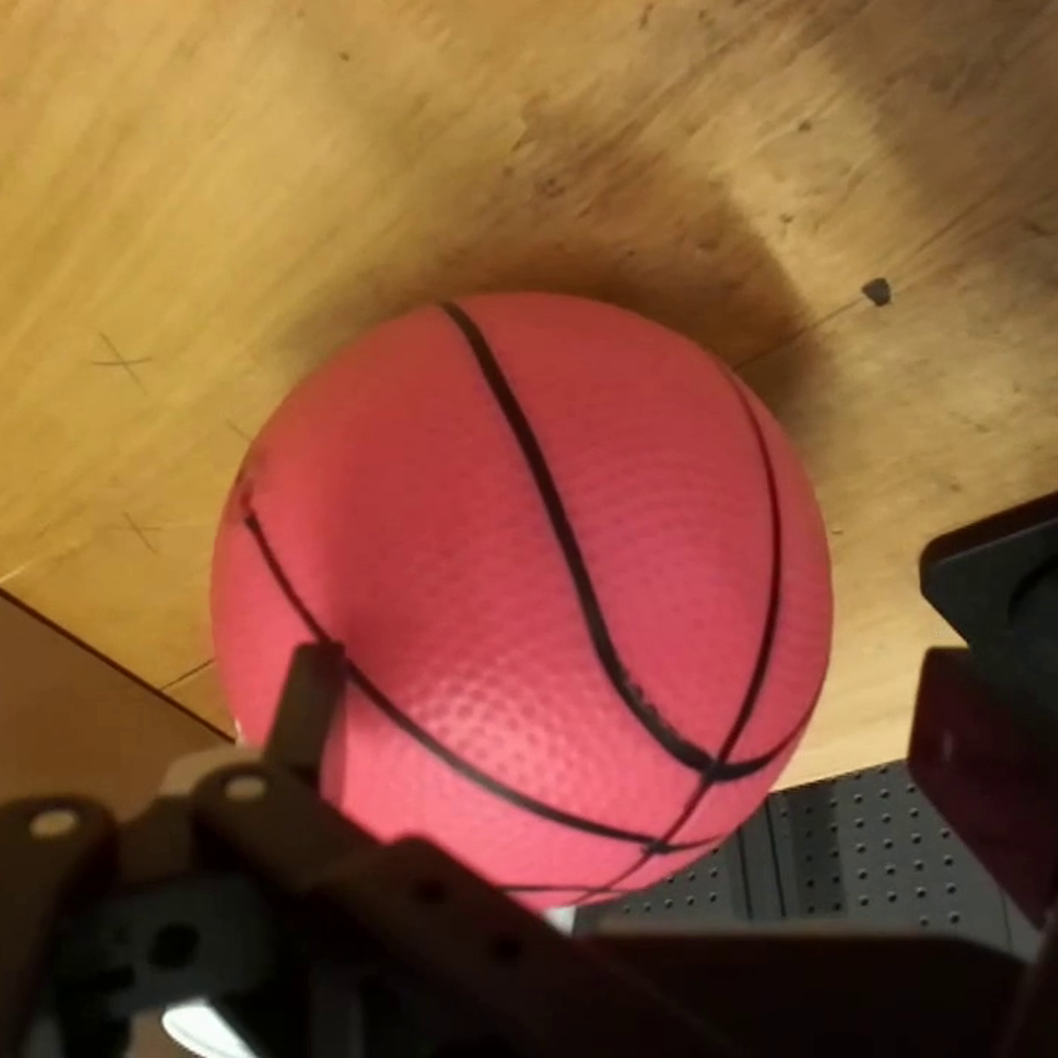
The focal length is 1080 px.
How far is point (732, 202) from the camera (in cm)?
20.4
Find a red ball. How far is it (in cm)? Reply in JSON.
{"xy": [520, 512], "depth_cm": 16.4}
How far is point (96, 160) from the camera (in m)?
0.231
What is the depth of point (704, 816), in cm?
17.6
